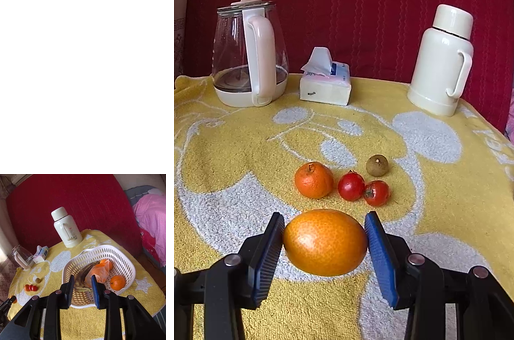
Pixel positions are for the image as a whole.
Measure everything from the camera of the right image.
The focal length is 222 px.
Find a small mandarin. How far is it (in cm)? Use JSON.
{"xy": [314, 179], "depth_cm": 21.4}
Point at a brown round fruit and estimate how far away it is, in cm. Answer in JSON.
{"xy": [377, 165], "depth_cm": 25.3}
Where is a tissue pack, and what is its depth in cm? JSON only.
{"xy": [324, 82], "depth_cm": 38.2}
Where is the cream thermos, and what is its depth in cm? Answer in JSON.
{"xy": [442, 61], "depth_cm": 37.1}
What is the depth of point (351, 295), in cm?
15.2
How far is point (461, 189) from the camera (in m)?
0.257
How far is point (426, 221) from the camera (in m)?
0.215
